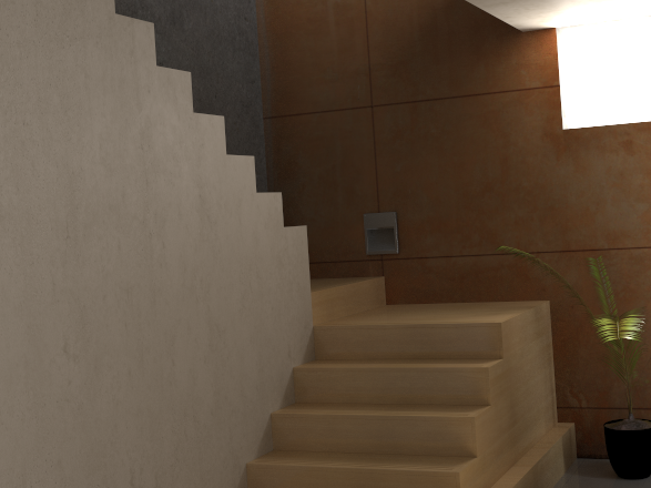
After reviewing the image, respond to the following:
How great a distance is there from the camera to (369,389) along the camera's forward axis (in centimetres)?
492

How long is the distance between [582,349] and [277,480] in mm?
2073

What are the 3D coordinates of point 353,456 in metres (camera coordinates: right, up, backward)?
(0.13, -0.99, -4.63)

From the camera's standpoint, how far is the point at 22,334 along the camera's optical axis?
344 cm

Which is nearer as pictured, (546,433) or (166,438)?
(166,438)

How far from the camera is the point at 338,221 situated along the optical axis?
20.8ft

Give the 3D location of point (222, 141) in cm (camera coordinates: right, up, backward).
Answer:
(-48, 48, -460)

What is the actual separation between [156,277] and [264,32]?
9.33 feet

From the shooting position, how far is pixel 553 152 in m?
5.68

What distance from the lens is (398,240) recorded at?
20.2 feet

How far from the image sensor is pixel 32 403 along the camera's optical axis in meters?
3.47

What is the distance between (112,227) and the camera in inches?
153

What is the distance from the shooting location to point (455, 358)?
4970 millimetres

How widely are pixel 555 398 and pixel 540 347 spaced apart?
421 mm

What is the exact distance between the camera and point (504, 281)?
586 cm

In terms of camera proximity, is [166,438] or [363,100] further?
[363,100]

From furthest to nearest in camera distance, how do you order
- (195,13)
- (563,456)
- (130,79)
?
(195,13), (563,456), (130,79)

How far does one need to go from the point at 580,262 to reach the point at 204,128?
7.95 feet

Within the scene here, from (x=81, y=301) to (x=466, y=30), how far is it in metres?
3.16

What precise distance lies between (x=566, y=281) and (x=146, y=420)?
2.43 m

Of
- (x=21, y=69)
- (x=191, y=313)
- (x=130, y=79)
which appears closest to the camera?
(x=21, y=69)

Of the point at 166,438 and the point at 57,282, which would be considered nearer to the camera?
the point at 57,282

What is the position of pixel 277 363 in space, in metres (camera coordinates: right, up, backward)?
(-0.23, -0.59, -4.97)
